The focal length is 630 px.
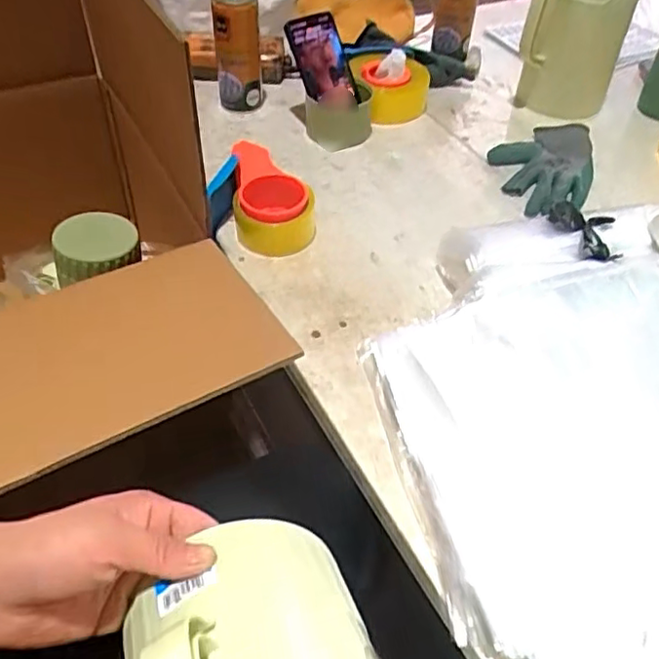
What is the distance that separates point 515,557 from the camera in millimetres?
467

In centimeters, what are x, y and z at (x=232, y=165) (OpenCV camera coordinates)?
(-11.6, -19.6, 74.7)

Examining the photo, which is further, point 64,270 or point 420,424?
point 64,270

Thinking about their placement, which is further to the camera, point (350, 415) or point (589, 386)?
point (350, 415)

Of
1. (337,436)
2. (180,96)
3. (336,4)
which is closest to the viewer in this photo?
(337,436)

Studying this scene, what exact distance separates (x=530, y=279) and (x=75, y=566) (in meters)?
0.471

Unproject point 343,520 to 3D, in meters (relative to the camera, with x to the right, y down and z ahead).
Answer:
(0.014, 0.194, 0.637)

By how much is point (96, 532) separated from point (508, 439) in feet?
1.065

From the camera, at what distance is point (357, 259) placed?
0.731 meters

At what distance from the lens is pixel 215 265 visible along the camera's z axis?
61.7cm

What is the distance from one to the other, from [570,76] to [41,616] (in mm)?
950

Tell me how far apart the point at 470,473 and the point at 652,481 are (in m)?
0.133

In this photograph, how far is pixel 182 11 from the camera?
0.994 metres

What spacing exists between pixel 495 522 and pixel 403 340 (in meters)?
0.185

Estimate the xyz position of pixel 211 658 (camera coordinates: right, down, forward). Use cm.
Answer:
(-5.5, 15.3, 29.1)

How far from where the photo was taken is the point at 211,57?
95.4 cm

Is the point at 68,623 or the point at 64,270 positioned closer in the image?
the point at 68,623

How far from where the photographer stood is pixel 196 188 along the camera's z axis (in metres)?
1.104

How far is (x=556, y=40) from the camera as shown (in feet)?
2.950

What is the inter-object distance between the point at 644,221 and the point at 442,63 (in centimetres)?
43.9

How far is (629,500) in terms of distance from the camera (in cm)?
45.6

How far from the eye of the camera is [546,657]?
42.5 cm

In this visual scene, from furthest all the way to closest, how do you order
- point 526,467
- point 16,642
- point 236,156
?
point 236,156 → point 526,467 → point 16,642
